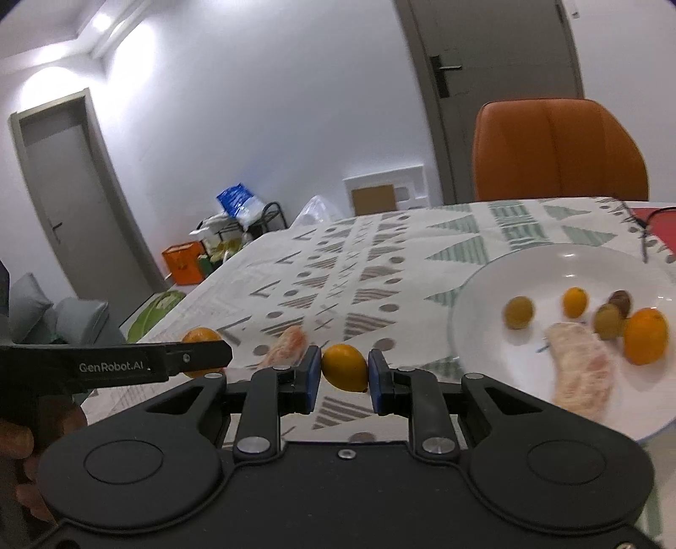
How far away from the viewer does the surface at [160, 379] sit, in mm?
From where the picture was taken, the surface at [160, 379] is about 134 mm away.
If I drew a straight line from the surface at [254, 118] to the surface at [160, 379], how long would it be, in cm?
The distance of the surface at [254, 118] from the surface at [160, 379] is about 191.3 cm.
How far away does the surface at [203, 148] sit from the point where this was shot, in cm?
The z-distance from the camera to the surface at [203, 148] is 188.7 cm.
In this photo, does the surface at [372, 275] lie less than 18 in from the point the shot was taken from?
yes
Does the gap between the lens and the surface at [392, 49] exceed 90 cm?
yes
